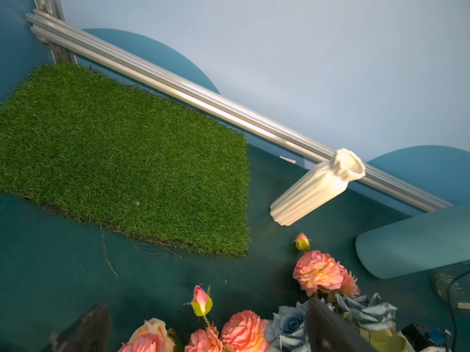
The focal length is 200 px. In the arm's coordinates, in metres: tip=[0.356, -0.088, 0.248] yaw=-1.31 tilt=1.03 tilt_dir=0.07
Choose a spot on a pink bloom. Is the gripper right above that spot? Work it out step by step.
Pink bloom: at (243, 330)
Going straight down, the gripper lands at: (158, 311)
Gap right in the image ≈ 0.104 m
Gap up in the image ≈ -0.021 m
Image right, in the arm's axes = (cos(yaw), sin(yaw)) = (cos(-1.31), sin(-1.31)) = (0.258, -0.966)
Image up, in the arm's axes = (-sin(yaw), cos(yaw)) = (0.966, 0.258)
Move = gap right · image right + gap up · image up = 0.104 · (0.258, -0.966) + (-0.021) · (0.966, 0.258) = (0.007, -0.106) m
Target = tip + move = (0.356, -0.088) + (0.007, -0.106) = (0.363, -0.194) m
Length of the move = √(0.007² + (-0.106)²) = 0.106 m
Lined up (within 0.02 m)? 0.106 ≥ 0.02, so no
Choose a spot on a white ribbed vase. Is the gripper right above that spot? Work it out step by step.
White ribbed vase: at (323, 182)
Going straight down, the gripper lands at: (158, 311)
Gap right in the image ≈ 0.214 m
Gap up in the image ≈ 0.158 m
Image right, in the arm's axes = (cos(yaw), sin(yaw)) = (cos(-1.31), sin(-1.31)) = (0.258, -0.966)
Image up, in the arm's axes = (-sin(yaw), cos(yaw)) = (0.966, 0.258)
Move = gap right · image right + gap up · image up = 0.214 · (0.258, -0.966) + 0.158 · (0.966, 0.258) = (0.208, -0.166) m
Target = tip + move = (0.356, -0.088) + (0.208, -0.166) = (0.564, -0.254) m
Length of the move = √(0.208² + (-0.166)²) = 0.266 m
Lined up (within 0.02 m)? 0.266 ≥ 0.02, so no
